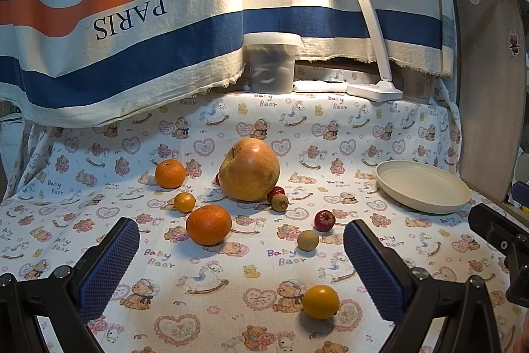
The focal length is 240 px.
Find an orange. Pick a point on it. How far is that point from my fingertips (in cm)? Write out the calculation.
Where the fingertips would meet: at (238, 213), depth ≈ 13.1 cm
Orange: at (208, 225), depth ≈ 23.8 cm
Ahead = object depth - fingertip depth = 23.8 - 13.1 = 10.7 cm
Right of the fingertips ≈ -3.1 cm
Down from the fingertips ≈ 4.2 cm
Distance = √(ahead² + right² + down²) = √(10.7² + (-3.1)² + 4.2²) = 11.9 cm
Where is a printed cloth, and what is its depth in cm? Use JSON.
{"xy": [201, 332], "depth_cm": 14.5}
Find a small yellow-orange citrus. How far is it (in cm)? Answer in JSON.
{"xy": [320, 301], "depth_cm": 15.0}
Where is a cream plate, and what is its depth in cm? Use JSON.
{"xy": [424, 188], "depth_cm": 34.2}
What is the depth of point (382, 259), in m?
0.070
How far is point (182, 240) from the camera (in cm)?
25.9
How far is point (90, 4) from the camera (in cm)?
27.1
